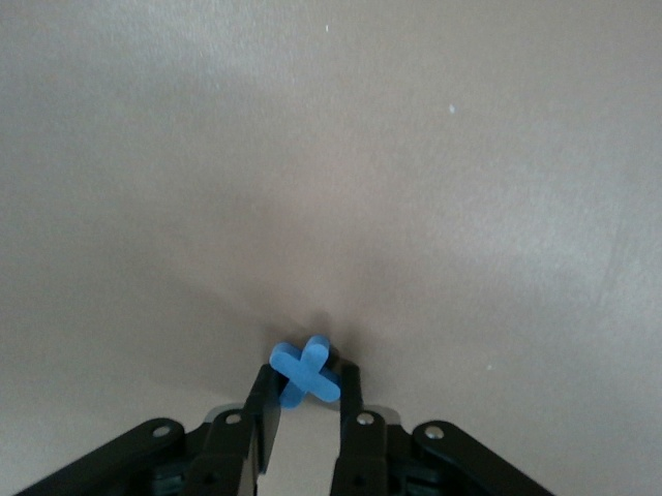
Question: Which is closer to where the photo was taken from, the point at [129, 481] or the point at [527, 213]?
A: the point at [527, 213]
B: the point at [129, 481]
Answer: B

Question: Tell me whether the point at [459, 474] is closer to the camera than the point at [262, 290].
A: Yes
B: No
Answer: A

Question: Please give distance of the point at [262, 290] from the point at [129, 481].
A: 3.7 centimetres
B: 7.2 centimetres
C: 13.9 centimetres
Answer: B

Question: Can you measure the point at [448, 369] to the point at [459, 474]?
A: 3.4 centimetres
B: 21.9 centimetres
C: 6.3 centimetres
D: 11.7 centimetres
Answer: C

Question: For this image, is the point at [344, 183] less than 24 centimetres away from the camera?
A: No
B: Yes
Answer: B

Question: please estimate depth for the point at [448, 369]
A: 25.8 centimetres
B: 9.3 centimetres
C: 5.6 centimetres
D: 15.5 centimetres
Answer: D

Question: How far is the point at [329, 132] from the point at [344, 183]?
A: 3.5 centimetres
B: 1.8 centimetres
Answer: B

